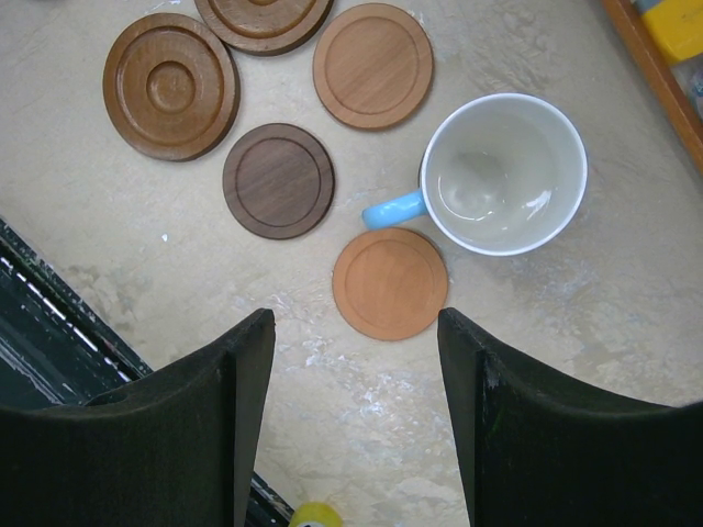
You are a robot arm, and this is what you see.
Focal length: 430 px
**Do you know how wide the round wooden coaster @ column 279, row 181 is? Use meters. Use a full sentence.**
The true width of the round wooden coaster @ column 279, row 181 is 0.089 meters.

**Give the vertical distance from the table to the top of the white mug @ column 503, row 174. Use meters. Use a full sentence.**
The top of the white mug @ column 503, row 174 is 0.109 meters above the table.

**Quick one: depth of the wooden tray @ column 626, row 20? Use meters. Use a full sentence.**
From the lens, the wooden tray @ column 626, row 20 is about 0.274 meters away.

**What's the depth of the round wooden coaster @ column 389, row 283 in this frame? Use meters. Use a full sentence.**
Measured from the camera, the round wooden coaster @ column 389, row 283 is 0.340 meters away.

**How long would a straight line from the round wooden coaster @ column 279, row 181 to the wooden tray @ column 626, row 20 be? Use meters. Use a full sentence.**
The straight-line distance between the round wooden coaster @ column 279, row 181 and the wooden tray @ column 626, row 20 is 0.259 meters.

